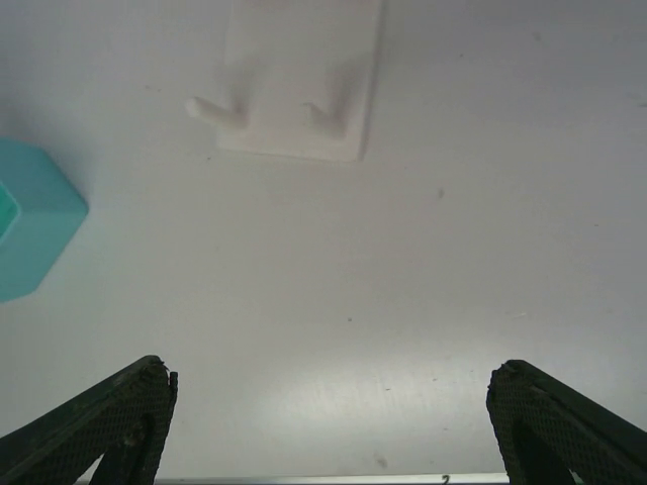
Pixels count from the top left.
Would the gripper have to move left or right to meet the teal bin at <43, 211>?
left
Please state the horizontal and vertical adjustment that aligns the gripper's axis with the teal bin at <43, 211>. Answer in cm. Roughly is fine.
left: 25 centimetres, down: 5 centimetres
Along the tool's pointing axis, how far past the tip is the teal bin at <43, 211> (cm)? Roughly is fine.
25 centimetres
